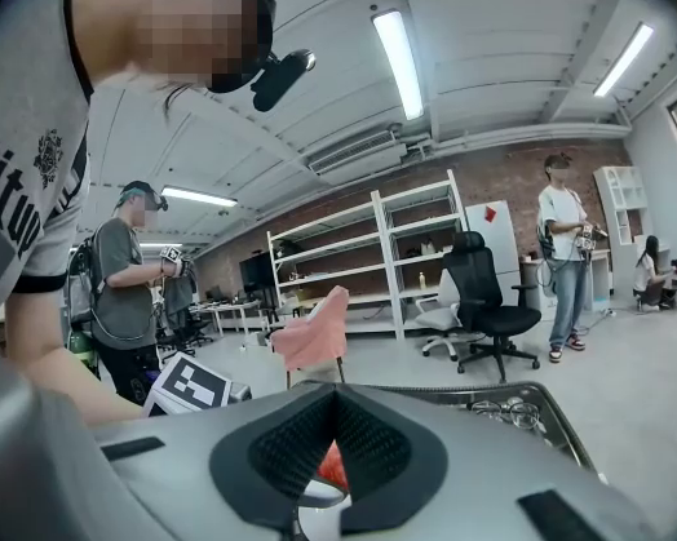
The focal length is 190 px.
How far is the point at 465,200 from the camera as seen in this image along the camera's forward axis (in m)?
2.307

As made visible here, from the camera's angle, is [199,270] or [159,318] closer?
[159,318]

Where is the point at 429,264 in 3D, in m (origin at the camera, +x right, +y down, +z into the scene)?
(1.233, -0.098, 2.530)

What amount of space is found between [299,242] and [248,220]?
1510 millimetres

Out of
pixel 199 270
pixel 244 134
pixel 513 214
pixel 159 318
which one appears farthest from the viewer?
pixel 199 270

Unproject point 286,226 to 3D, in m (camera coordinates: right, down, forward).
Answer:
(-0.967, -0.822, 3.558)

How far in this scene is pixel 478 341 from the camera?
154.6 cm

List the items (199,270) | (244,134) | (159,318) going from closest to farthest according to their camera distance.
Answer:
(244,134)
(159,318)
(199,270)

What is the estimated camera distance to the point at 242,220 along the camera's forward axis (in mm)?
4018

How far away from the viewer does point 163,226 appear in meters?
3.213

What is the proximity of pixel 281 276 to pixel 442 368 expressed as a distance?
2.893 m

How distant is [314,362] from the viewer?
137.1cm

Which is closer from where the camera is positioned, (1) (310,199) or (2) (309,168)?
(2) (309,168)

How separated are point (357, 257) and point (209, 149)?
2.383 m

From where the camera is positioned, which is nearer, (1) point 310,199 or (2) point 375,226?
(2) point 375,226

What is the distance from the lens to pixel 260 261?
3.518m

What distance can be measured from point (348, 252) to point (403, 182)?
1.311 m

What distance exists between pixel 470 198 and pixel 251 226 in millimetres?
3919

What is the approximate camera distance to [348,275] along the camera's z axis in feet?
9.806

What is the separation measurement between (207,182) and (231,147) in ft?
2.758

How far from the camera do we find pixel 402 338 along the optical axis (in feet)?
6.948

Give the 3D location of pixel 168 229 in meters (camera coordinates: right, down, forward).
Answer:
(-3.601, -0.939, 3.392)

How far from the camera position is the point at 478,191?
222.6 centimetres
